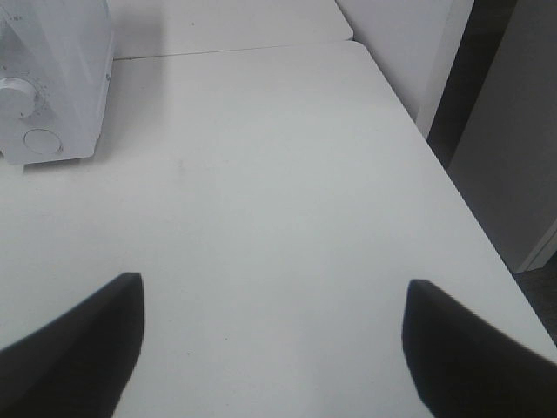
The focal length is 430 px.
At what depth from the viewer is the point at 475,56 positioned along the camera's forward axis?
2.082m

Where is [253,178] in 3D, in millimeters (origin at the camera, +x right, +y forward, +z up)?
(-30, 503, 17)

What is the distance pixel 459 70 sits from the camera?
200.6 centimetres

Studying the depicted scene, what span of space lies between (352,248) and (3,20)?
378 mm

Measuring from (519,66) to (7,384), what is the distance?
1.269 m

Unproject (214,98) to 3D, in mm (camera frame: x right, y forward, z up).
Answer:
(-90, 609, 132)

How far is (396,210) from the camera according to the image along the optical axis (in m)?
0.469

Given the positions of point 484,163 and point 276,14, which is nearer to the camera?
point 276,14

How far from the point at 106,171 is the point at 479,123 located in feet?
3.689

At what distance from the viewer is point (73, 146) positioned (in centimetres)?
49.1

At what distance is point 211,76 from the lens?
64.8 cm

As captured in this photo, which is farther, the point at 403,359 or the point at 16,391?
the point at 403,359

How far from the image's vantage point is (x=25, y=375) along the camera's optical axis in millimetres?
66

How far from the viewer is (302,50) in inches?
27.46

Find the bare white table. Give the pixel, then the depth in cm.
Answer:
(262, 174), 50.7 cm

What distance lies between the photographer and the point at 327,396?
33.9 cm

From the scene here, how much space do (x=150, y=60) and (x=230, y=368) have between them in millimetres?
500

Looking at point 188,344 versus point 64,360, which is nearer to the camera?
point 64,360
